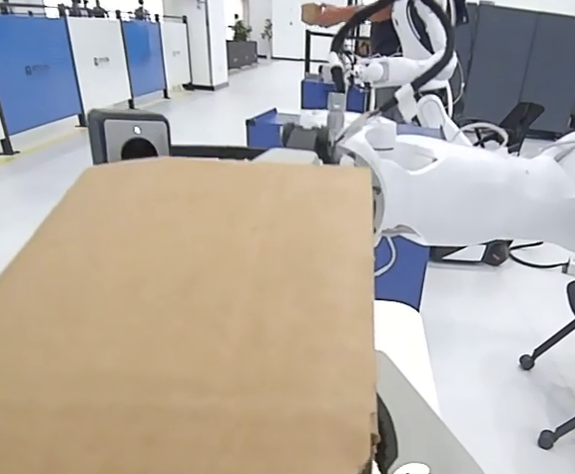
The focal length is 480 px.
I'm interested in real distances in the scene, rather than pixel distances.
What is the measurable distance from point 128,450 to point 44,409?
16 mm

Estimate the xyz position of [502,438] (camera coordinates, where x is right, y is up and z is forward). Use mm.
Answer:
(678, -620, 1352)

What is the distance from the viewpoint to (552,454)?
1.273 m

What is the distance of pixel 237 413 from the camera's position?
2.75 inches

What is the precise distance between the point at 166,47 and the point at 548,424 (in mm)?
7435

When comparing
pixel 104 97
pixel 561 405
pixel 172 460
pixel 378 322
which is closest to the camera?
pixel 172 460

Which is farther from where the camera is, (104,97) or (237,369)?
(104,97)

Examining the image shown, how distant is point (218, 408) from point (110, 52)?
271.36 inches

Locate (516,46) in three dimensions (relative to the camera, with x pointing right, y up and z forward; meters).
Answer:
(2.571, 2.155, 5.652)

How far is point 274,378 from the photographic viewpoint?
7.5 centimetres

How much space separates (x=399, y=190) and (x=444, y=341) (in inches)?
65.74

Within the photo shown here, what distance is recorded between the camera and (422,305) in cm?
218.3

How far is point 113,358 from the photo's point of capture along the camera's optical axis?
0.079 meters

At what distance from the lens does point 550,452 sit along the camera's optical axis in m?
1.282

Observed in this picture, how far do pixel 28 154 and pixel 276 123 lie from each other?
3.536 m

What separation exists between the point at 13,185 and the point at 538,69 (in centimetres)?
534.8

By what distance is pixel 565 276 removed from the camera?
2.514m

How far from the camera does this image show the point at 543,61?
5631 mm

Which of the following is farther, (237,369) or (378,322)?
(378,322)

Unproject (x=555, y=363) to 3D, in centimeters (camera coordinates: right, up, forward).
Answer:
(106.9, -47.9, 173.8)

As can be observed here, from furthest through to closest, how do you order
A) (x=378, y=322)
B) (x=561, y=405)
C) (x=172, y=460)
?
(x=561, y=405) → (x=378, y=322) → (x=172, y=460)

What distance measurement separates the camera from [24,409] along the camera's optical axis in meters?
0.073

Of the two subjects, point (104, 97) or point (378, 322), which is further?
point (104, 97)
